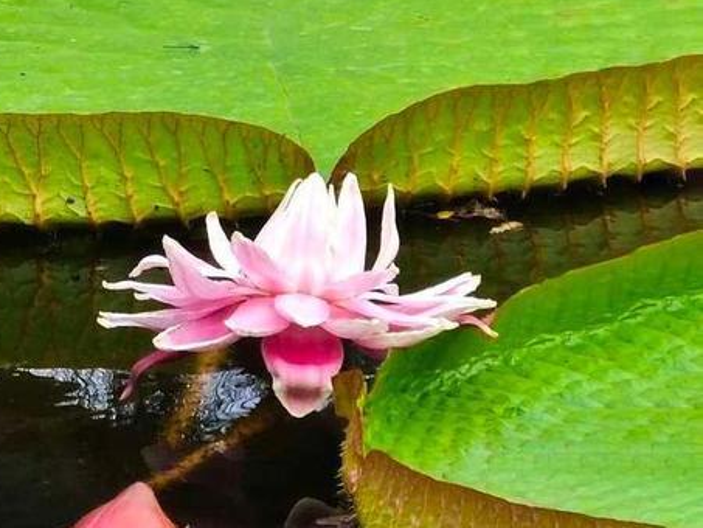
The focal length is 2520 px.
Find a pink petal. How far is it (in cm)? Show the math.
Pixel: (308, 235)
Endpoints: (301, 291), (315, 173)
Size in the image = sqrt((315 - 301)^2 + (291 - 173)^2) = 119 px
Actual size: about 8.0 cm
Distance = focal length * actual size / size in the image = 2520 * 8.0 / 119 = 169.4 cm
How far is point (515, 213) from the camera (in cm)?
220.0
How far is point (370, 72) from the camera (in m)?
2.25
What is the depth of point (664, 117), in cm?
217.0
